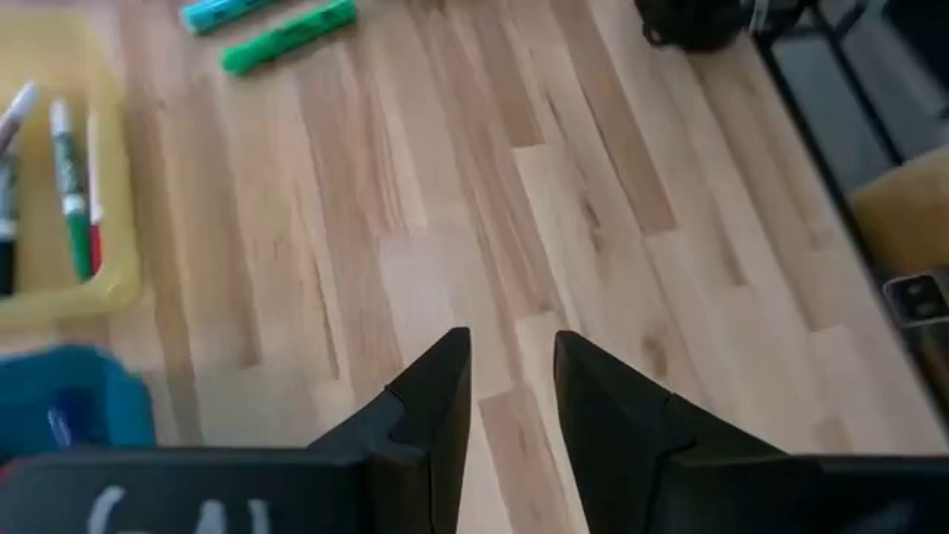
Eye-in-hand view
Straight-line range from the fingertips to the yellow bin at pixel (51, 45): 397 mm.
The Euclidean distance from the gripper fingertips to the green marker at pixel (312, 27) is 393 mm.
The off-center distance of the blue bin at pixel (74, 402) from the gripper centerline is 256 mm to the left.
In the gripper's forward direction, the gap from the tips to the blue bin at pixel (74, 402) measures 147 mm.
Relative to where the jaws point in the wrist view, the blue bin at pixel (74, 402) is 118 mm down.
